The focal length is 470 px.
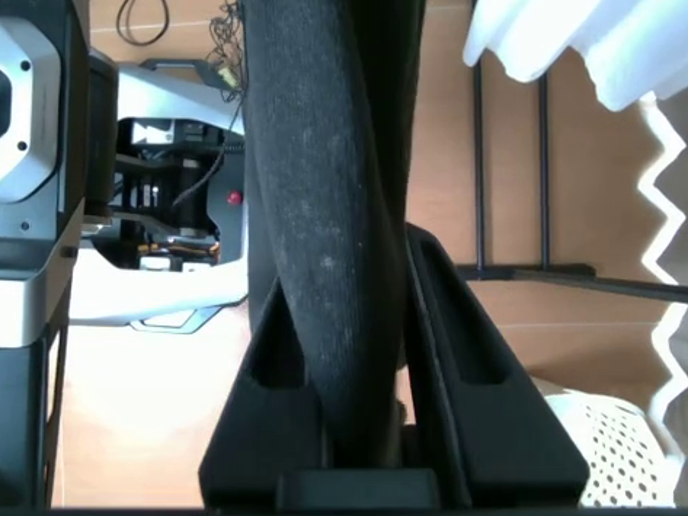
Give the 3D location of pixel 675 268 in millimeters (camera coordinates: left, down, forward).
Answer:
(-809, 25, 1156)

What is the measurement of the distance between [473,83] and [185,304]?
0.86 m

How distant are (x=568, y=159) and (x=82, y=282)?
1160 mm

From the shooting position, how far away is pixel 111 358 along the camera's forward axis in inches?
47.82

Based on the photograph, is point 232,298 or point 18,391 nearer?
point 18,391

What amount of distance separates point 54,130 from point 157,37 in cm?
96.7

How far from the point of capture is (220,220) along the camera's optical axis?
1012 mm

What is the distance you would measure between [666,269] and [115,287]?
1295 millimetres

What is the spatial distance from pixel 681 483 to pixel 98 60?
4.854 ft

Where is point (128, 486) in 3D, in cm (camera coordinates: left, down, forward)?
(58.6, 62.3, 124.3)

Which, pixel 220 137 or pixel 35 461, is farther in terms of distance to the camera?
pixel 220 137

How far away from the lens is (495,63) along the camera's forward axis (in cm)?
113.3

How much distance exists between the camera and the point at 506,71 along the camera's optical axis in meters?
1.14

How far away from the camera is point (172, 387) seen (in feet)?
4.04

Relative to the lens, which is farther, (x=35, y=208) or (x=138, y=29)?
(x=138, y=29)

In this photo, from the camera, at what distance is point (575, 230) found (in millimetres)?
1156

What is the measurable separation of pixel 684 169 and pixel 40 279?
1357 mm

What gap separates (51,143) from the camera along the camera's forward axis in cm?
36.2

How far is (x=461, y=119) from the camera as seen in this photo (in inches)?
45.40

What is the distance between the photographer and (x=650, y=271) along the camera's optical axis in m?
1.16

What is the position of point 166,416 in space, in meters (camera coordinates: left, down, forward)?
(0.477, 0.427, 1.237)
